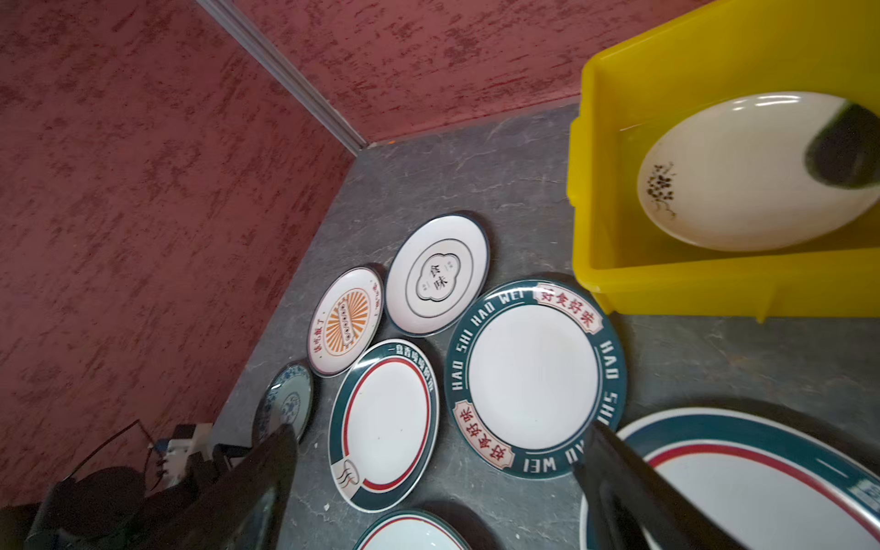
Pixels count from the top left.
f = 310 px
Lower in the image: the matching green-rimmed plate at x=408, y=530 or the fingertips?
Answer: the matching green-rimmed plate at x=408, y=530
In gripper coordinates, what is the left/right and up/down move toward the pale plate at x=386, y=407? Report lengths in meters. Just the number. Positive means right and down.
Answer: [-0.06, 0.25]
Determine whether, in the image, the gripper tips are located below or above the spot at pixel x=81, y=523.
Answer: above
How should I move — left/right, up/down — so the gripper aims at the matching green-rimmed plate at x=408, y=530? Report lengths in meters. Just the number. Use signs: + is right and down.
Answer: [-0.02, 0.27]
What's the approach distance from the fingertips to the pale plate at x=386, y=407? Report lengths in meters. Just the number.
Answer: 0.22
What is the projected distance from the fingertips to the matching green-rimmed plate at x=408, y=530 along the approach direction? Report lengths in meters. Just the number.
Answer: 0.10
